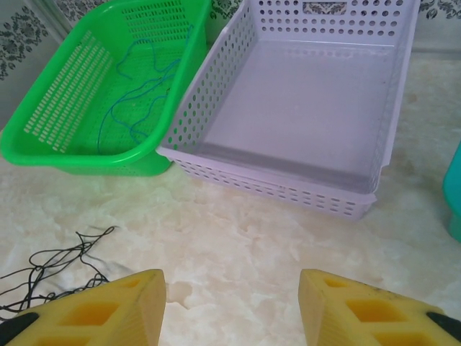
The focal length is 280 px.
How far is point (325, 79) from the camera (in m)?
0.44
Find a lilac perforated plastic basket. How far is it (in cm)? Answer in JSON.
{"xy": [287, 114], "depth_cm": 42.3}
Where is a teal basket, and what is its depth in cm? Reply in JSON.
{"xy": [451, 182], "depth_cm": 21.8}
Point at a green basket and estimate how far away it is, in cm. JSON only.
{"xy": [63, 127], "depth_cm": 47.5}
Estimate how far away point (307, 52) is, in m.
0.48
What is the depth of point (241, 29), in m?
0.47
